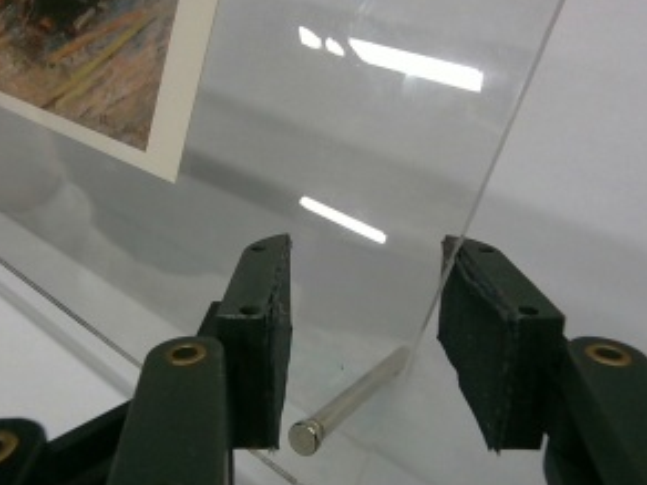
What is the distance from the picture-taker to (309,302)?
0.617ft

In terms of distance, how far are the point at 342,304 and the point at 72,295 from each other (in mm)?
111

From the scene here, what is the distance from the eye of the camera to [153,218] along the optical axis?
219 millimetres

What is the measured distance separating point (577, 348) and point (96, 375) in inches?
6.40

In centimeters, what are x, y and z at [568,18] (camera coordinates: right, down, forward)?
(14.7, -13.4, 28.6)

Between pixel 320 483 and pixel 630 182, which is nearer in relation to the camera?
pixel 320 483

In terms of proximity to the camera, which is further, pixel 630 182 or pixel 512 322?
pixel 630 182

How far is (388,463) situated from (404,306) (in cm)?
5.7

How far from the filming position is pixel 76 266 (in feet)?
0.68

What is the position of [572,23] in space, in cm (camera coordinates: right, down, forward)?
(14.8, -13.0, 28.2)

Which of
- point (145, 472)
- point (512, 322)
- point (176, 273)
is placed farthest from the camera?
point (176, 273)

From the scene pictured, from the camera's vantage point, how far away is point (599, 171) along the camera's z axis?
21.0 centimetres

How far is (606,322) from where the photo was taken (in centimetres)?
16.8

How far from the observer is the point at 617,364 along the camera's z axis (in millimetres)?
68

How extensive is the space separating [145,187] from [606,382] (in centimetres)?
21.3

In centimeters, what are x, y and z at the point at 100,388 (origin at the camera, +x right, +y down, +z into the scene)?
(-8.0, 5.2, 17.1)

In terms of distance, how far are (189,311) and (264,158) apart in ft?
0.27

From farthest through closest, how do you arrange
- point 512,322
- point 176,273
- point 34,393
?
point 176,273, point 34,393, point 512,322

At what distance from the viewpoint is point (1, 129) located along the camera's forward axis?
0.27m

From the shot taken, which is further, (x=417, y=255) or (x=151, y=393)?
(x=417, y=255)

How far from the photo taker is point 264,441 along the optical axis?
78 mm

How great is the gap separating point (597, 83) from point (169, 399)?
0.27 meters

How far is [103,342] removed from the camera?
18.3 cm
